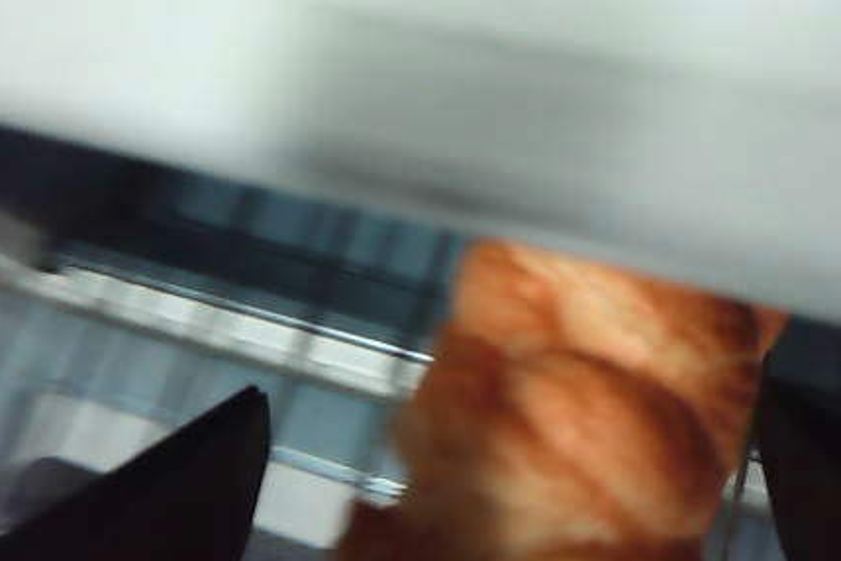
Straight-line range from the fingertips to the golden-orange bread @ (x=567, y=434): 0.9 centimeters.
